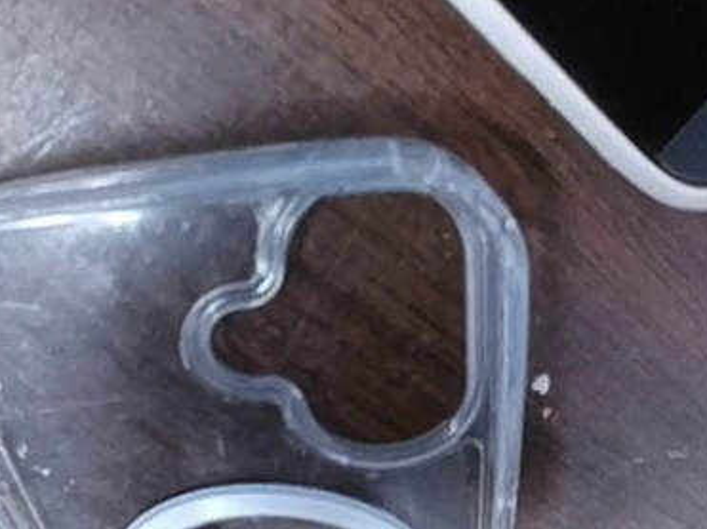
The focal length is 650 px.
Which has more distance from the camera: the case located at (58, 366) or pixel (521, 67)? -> The case located at (58, 366)
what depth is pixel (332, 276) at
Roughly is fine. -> 8 cm
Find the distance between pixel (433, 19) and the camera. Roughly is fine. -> 7 cm
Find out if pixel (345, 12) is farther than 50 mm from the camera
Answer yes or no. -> Yes
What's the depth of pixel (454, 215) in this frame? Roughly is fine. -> 8 cm
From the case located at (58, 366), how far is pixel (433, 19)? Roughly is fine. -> 6 cm
